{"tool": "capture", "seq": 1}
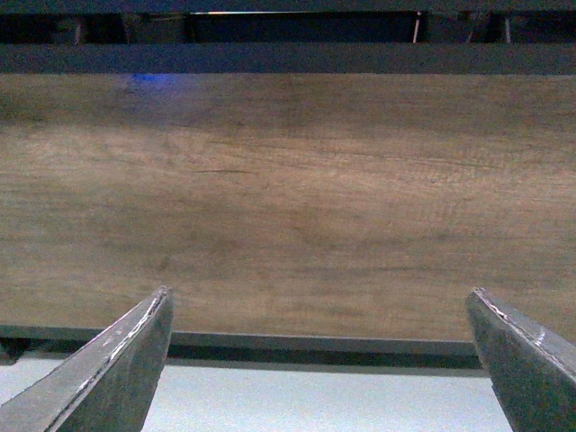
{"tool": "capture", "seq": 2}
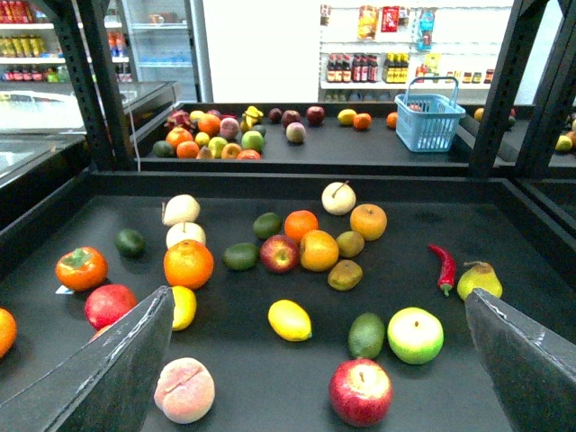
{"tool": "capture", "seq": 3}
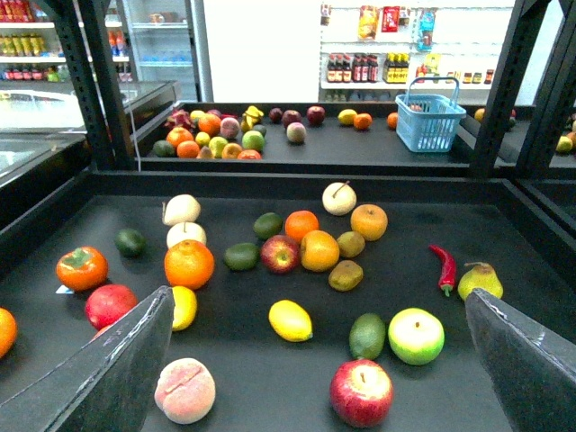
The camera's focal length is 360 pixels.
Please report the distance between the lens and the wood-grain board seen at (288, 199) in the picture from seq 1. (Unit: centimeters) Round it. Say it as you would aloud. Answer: forty-four centimetres
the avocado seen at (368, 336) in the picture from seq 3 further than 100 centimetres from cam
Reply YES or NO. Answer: NO
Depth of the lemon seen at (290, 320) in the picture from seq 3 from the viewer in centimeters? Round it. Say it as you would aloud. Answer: sixty centimetres
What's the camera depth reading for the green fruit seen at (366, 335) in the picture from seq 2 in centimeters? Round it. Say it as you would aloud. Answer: fifty-seven centimetres
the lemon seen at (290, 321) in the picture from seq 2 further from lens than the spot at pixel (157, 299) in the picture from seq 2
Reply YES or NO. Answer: YES
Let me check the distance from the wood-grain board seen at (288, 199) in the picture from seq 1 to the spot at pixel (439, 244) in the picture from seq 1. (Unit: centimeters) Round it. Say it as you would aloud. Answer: twenty-one centimetres
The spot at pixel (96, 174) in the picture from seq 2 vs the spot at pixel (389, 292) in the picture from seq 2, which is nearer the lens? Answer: the spot at pixel (389, 292) in the picture from seq 2
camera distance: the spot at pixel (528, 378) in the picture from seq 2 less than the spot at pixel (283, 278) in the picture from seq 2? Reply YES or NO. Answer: YES
